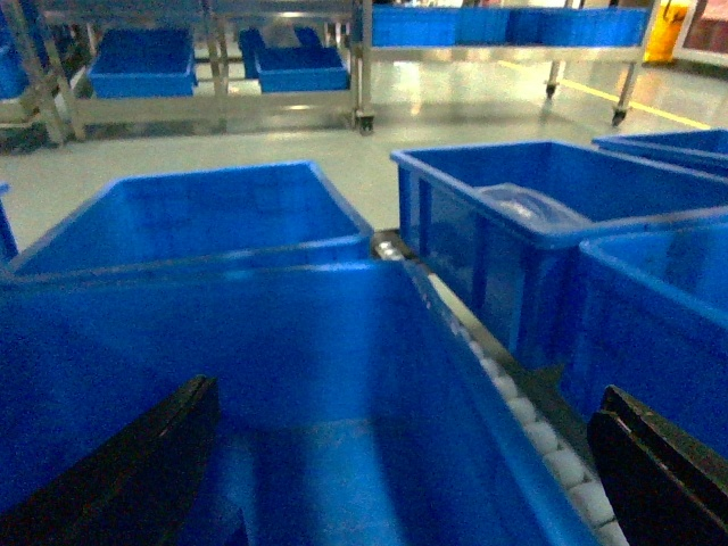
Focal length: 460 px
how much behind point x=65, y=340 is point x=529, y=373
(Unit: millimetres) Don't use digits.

one hundred fifty-three millimetres

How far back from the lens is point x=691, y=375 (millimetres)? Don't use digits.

three hundred twenty-one millimetres

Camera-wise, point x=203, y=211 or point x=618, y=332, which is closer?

point x=618, y=332

